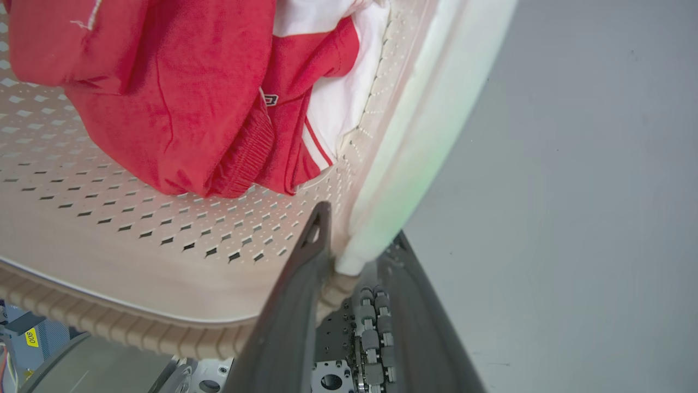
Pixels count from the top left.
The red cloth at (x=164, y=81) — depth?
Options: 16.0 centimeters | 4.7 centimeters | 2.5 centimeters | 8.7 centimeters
16.0 centimeters
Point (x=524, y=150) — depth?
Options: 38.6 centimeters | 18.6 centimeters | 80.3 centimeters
38.6 centimeters
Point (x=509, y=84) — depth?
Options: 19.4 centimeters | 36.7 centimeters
36.7 centimeters
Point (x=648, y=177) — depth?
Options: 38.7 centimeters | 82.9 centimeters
38.7 centimeters
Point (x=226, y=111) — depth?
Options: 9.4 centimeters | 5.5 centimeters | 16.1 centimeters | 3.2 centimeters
16.1 centimeters
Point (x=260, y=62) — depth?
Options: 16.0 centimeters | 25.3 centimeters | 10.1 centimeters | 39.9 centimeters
16.0 centimeters
